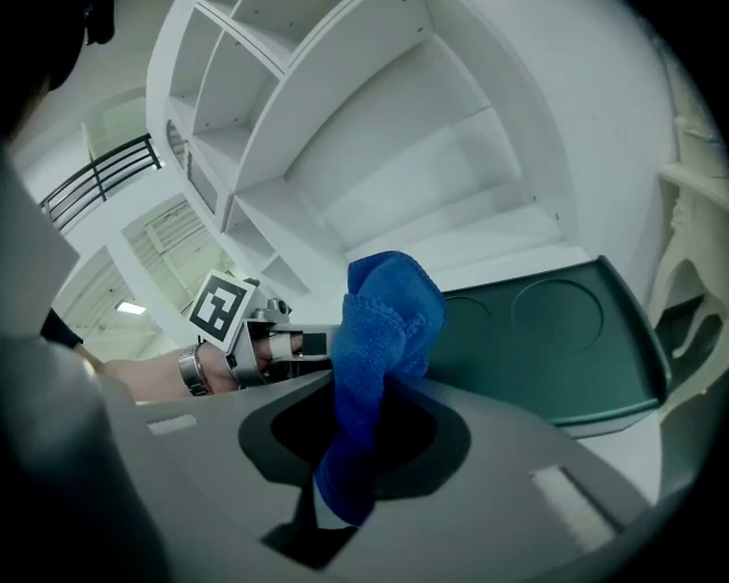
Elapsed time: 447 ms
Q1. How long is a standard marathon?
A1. A standard marathon is 42.195 kilometres long.

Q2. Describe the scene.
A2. A wide-angle view shows a gripper holding a piece of fabric in front of empty white shelving. A tray lies to the right, and a person's arm with a metal wristband reaches in from the left. A black railing and a bright interior are visible in the background.

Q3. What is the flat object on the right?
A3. A dark green tray

Q4. Distance of the cloth at (383, 323) from camera < 20 centimeters? (Y/N)
A4. Y

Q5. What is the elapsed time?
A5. The elapsed time is 447 ms.

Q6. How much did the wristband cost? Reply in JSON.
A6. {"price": null, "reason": "The price can't be told from the photo."}

